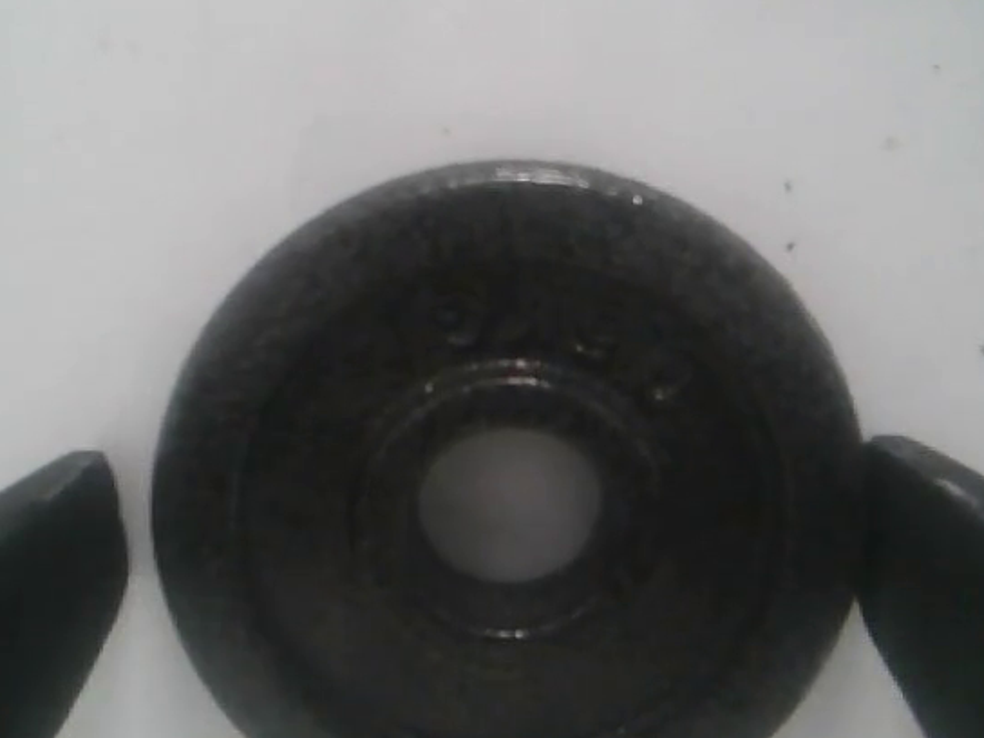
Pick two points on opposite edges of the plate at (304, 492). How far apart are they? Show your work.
Actual size ≈ 9.6 cm
Edges: (152, 490), (852, 490)
Size in the image = 852 - 152 = 700 px
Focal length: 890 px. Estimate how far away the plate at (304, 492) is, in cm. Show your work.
Distance from the camera = focal length * actual size / size in the image = 890 * 9.6 / 700 = 12.2 cm
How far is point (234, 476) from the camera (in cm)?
12.3
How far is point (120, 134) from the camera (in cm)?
12.8
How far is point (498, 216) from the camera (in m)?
0.116
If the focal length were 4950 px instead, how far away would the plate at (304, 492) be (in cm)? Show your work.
Distance from the camera = focal length * actual size / size in the image = 4950 * 9.6 / 700 = 67.9 cm
